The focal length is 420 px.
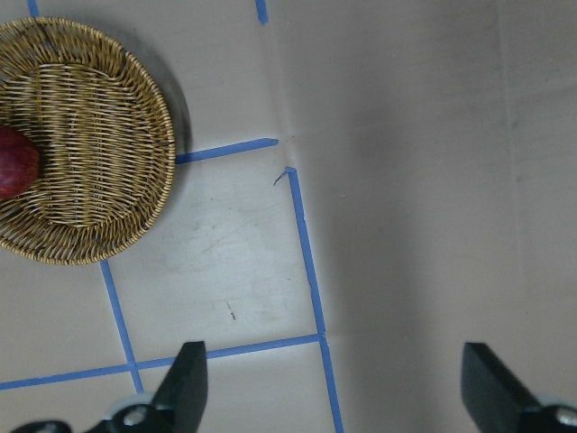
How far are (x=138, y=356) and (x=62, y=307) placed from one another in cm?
10.6

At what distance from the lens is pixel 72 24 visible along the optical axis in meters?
0.406

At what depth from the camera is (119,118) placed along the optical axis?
0.446 meters

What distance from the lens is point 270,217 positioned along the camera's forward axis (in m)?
0.468

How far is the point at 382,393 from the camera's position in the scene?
1.652 ft

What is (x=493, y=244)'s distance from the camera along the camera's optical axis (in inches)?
18.41

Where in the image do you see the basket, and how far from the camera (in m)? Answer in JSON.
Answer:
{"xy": [99, 171], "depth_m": 0.457}

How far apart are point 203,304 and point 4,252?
23.8cm

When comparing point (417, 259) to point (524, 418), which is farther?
point (417, 259)

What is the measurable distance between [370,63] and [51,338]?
0.485 meters

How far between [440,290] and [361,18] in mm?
309

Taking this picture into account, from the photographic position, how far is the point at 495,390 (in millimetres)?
121

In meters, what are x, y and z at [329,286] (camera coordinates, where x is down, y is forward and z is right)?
(0.082, 0.481, 0.043)

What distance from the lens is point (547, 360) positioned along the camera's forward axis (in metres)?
0.491

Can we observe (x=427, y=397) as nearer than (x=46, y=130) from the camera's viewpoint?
No

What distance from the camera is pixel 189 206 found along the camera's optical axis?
46.7cm

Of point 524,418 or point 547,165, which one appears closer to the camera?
point 524,418

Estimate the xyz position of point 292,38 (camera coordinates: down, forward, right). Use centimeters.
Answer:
(-18.4, 43.3, 0.0)
